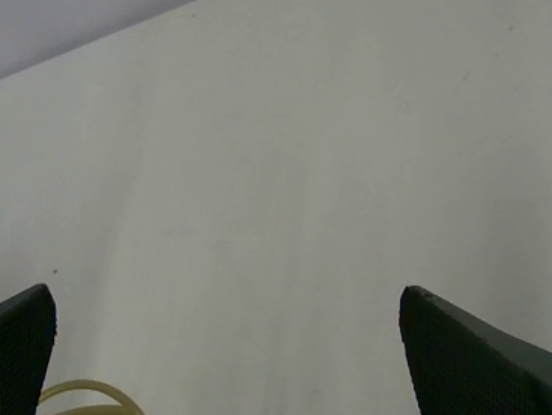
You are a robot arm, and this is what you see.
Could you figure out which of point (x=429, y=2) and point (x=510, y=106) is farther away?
My answer is point (x=429, y=2).
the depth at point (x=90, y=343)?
It's 55.7 cm away.
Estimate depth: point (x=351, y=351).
I'd estimate 42.5 cm.
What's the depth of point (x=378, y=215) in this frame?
Somewhere near 46.3 cm.
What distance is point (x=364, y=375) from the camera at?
41.2 cm, roughly.
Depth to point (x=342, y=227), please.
The camera is 47.3 cm from point (x=342, y=227).
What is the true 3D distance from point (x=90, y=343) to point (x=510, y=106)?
Roughly 42.3 cm.
